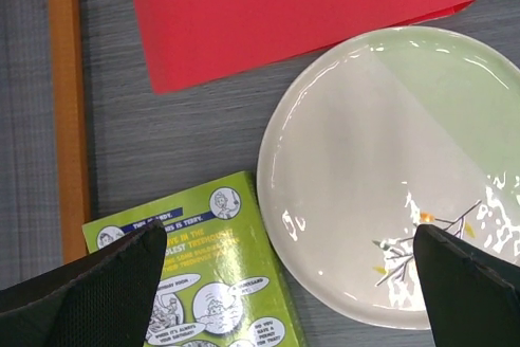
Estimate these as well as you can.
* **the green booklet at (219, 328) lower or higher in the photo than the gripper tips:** lower
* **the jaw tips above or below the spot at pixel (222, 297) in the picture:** above
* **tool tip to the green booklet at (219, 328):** 17.6 centimetres
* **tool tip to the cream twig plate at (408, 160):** 16.9 centimetres
